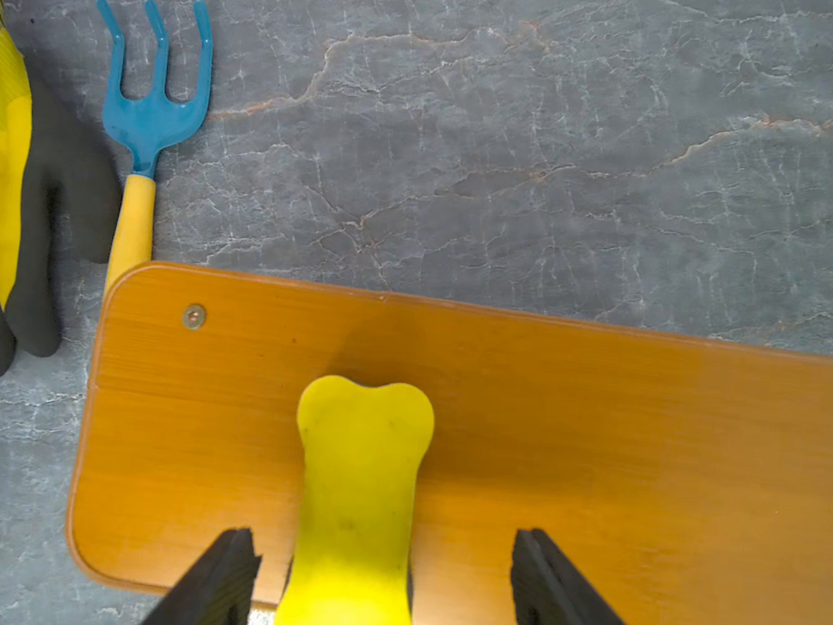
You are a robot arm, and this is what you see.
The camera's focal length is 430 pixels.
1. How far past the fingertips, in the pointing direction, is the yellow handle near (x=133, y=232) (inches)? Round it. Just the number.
8
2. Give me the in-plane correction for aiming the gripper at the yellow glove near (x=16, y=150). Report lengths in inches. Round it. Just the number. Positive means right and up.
(-9, 2)
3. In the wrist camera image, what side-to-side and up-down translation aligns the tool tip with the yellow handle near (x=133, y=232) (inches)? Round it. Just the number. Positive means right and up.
(-6, 0)
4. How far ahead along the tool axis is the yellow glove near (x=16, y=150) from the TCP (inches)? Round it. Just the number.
8
